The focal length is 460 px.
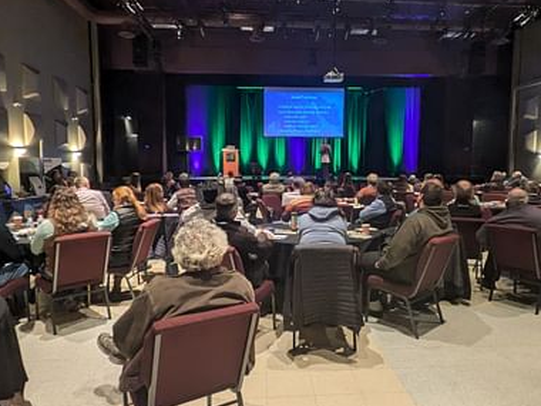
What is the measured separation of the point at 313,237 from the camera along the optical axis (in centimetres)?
363

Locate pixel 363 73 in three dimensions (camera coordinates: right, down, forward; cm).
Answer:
(303, -415, 1461)

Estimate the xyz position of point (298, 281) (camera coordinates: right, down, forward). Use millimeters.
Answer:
(219, 589, 3469)

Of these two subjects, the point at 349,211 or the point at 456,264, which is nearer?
the point at 456,264

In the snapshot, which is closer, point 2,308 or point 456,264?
point 2,308

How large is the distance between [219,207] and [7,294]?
181cm

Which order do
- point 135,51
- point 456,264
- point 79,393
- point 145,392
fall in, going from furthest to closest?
point 135,51 → point 456,264 → point 79,393 → point 145,392

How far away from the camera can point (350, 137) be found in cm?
1653

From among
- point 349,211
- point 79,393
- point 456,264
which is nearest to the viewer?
point 79,393

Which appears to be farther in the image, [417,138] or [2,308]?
[417,138]

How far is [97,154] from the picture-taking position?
13880 millimetres

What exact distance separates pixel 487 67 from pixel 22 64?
13.1 m

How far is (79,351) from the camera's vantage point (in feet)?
12.1

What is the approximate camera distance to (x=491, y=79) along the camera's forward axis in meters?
14.5

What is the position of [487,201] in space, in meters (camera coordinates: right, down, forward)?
(4.17, -0.03, 8.62)

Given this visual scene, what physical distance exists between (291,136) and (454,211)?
1006 centimetres

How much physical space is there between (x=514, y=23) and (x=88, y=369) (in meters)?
12.1

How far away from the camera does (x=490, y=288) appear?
193 inches

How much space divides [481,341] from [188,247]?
282 centimetres

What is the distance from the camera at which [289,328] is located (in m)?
4.09

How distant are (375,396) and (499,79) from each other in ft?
47.3

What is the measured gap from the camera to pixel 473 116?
1439 cm

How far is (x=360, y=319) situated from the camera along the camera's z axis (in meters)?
3.49
